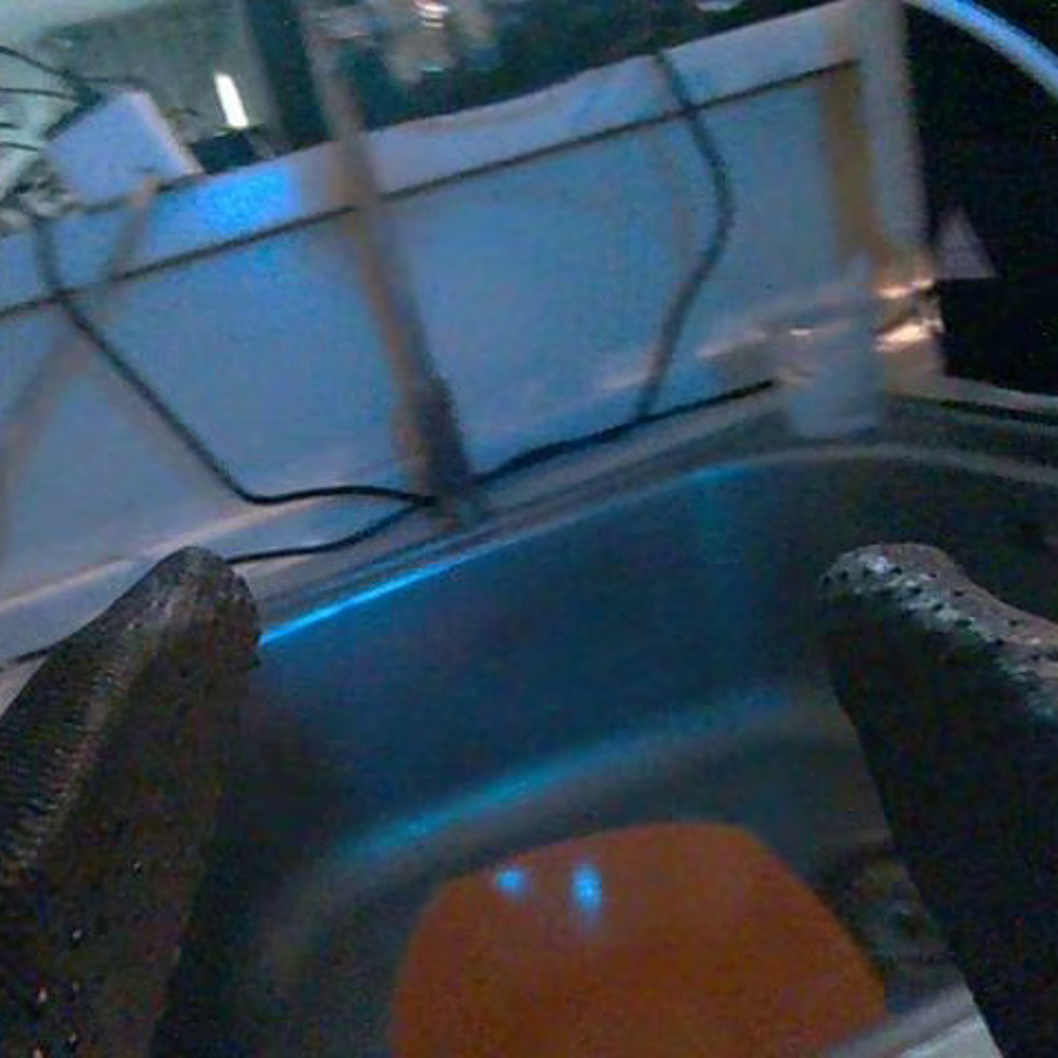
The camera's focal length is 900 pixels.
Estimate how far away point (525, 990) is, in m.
0.393
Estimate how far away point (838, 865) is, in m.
0.485
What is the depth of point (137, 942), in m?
0.071
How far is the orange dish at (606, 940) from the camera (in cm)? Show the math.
Physical size ≈ 19.4 cm
Opposite edges: (411, 940), (854, 940)
Apparent size = 854 − 411 = 443 px
Depth = focal length × physical size / apparent size = 900 × 19.4 / 443 = 39.4 cm
